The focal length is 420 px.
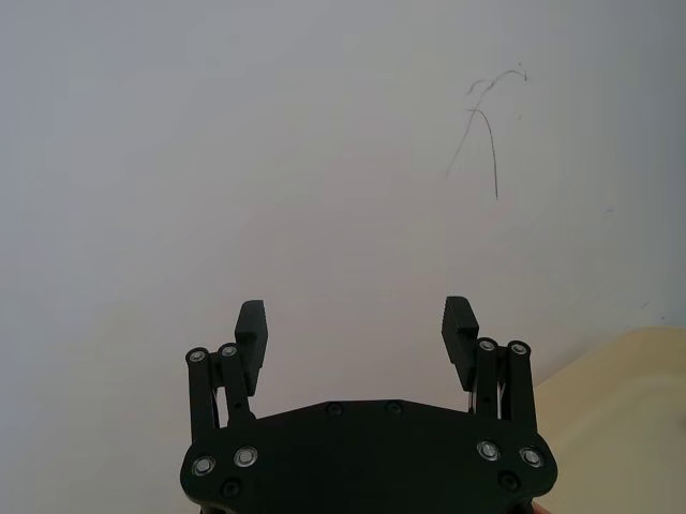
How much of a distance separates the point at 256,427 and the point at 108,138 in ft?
0.916

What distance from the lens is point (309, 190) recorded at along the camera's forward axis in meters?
0.387

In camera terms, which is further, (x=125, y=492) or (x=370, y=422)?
(x=125, y=492)

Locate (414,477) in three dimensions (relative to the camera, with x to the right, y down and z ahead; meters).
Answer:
(0.018, 0.053, 0.102)

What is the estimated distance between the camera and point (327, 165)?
15.48 inches

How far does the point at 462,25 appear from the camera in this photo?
442 mm

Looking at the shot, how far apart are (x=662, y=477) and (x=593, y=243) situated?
0.943ft

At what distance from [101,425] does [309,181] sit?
258 mm

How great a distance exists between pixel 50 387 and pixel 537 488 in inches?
12.93

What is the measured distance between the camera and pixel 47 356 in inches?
11.83

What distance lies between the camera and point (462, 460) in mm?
105

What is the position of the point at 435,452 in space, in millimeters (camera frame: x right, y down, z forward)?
(24, 50, 108)

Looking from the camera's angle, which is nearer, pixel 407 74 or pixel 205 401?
pixel 205 401

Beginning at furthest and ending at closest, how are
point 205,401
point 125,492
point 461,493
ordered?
point 125,492 → point 205,401 → point 461,493

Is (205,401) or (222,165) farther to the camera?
(222,165)

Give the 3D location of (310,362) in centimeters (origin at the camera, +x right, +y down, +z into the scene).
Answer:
(-3.0, 9.9, 40.3)

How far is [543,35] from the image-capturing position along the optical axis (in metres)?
0.492

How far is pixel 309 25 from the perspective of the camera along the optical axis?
0.371m

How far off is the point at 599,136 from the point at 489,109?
0.199 m

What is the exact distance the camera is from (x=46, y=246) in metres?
0.296

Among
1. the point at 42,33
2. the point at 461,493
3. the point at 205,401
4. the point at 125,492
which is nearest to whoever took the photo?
the point at 461,493

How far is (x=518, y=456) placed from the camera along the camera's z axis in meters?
0.106

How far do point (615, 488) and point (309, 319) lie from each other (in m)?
0.366
